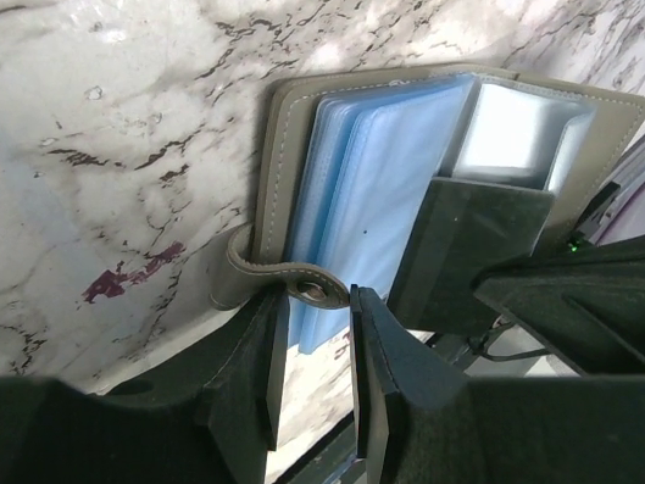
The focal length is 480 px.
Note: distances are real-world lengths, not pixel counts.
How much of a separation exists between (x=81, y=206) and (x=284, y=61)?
2.16 inches

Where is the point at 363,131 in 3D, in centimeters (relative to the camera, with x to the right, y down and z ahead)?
(1.1, -2.8, 12.1)

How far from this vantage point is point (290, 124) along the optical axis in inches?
4.58

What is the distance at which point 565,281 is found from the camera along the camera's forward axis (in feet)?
0.64

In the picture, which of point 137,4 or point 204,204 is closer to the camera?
point 137,4

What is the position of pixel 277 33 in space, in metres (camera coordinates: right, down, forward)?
(-0.010, -0.046, 0.105)

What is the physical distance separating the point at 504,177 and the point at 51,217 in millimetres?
151

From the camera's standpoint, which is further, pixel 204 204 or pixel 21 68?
pixel 204 204

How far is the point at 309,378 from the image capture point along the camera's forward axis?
0.23 m

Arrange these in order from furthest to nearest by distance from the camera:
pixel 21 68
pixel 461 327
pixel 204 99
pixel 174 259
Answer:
pixel 461 327, pixel 174 259, pixel 204 99, pixel 21 68

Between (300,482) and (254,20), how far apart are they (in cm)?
30.2

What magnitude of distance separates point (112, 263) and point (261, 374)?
4.3cm

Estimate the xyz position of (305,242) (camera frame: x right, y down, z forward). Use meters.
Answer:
(-0.005, 0.000, 0.140)

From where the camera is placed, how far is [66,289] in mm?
107

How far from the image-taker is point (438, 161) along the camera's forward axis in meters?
0.17

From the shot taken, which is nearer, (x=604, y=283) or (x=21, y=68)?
(x=21, y=68)

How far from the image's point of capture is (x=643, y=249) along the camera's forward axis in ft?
0.63

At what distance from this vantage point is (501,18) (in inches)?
6.37

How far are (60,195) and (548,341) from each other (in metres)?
0.20

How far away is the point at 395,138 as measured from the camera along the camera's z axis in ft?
0.44

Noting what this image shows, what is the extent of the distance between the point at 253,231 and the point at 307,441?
0.18 metres

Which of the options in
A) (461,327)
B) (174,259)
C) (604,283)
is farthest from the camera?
(461,327)

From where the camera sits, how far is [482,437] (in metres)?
0.03
